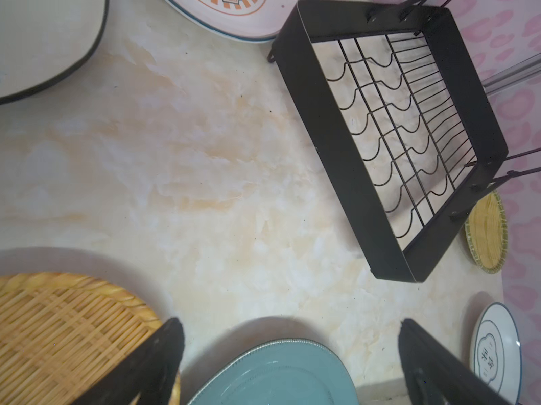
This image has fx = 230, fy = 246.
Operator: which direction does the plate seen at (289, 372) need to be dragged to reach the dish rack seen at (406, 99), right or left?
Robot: right
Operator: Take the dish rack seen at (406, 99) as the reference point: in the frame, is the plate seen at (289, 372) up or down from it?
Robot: down
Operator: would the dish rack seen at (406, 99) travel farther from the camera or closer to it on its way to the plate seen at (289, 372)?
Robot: closer
